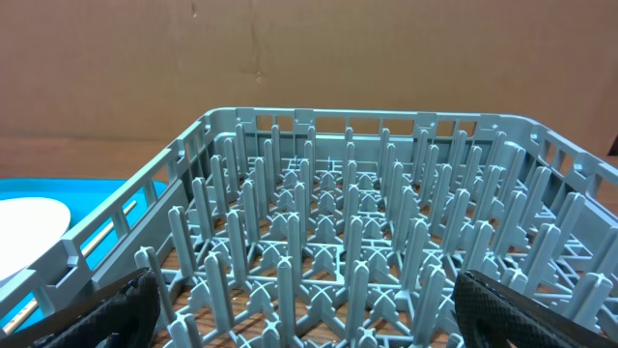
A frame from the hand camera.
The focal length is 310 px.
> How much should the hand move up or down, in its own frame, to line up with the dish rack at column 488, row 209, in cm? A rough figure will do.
Move the gripper 12cm down.
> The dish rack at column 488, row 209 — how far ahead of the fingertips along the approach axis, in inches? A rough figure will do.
Estimated 10in.
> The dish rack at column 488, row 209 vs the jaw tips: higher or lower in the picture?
The dish rack at column 488, row 209 is higher in the picture.
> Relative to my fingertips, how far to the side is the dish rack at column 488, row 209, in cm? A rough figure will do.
Looks like 22cm to the right.
